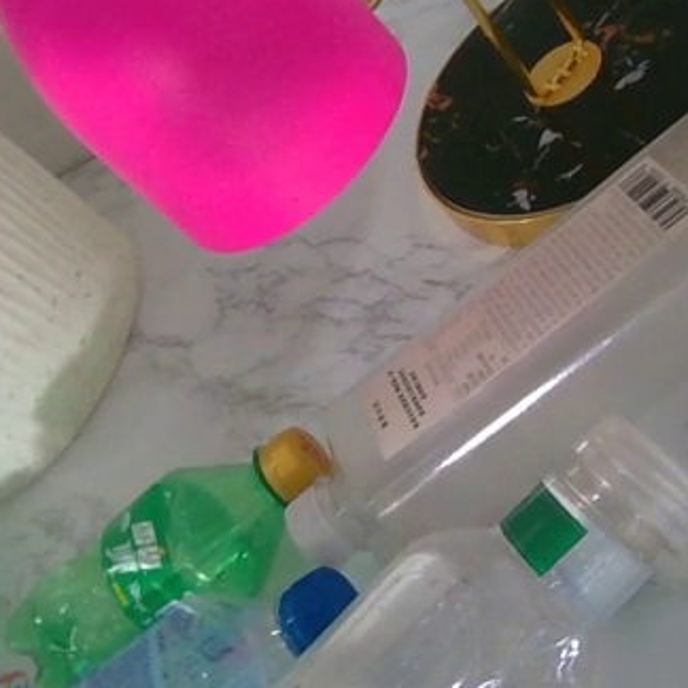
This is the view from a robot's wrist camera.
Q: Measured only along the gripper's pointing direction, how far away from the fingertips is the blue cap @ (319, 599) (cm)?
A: 15.2 cm.
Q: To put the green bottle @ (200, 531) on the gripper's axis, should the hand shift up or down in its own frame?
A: Down.
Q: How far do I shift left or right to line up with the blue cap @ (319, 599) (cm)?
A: Left: 0.1 cm.
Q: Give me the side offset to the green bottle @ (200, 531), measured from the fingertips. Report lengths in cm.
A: Left: 4.8 cm.
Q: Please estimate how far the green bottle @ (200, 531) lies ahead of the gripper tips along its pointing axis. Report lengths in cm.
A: 19.3 cm.
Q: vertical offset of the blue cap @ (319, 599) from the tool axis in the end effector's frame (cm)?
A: Down: 13.5 cm.
